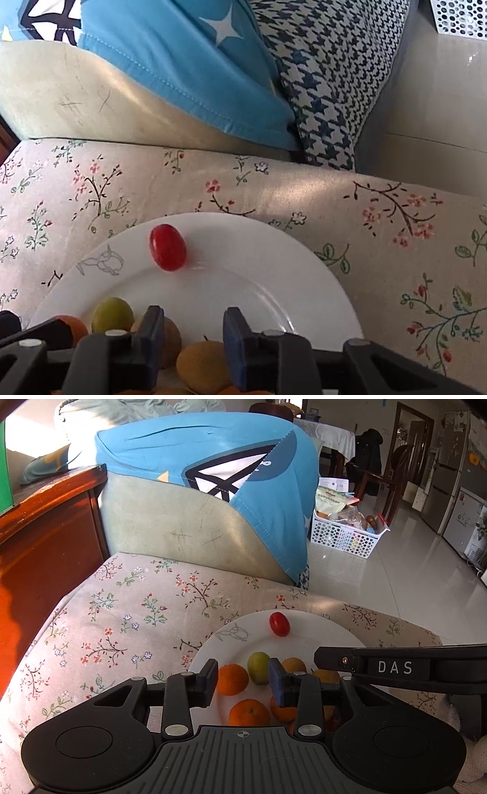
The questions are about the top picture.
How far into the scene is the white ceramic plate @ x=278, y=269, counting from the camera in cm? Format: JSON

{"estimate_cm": 20.0}

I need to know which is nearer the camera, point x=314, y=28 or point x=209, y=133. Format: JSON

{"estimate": "point x=209, y=133"}

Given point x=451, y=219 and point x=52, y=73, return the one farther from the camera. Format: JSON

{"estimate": "point x=52, y=73"}

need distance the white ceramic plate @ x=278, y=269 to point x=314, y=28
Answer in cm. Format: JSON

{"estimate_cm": 27.0}

